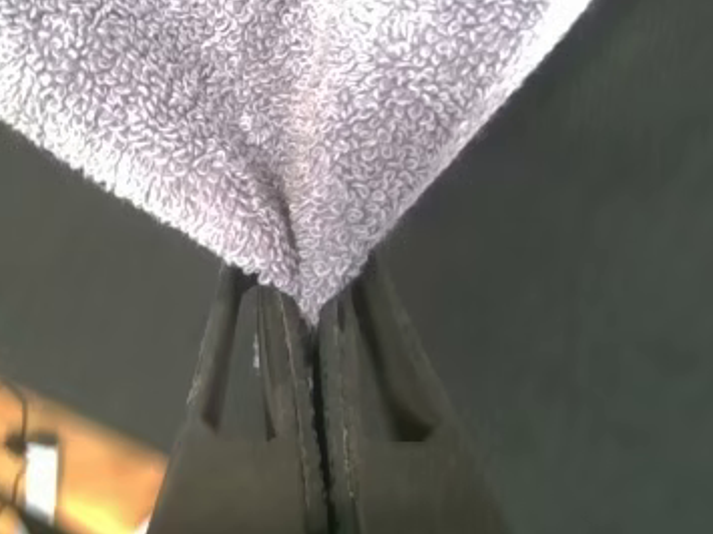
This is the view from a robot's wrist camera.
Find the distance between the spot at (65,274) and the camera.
around 19.0 centimeters
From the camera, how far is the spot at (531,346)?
around 21.7 centimeters
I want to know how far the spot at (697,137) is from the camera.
around 18.4 centimeters
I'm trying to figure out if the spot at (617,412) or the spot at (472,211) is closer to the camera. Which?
the spot at (472,211)
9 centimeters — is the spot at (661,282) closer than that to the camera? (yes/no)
no
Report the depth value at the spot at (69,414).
around 21.9 centimeters
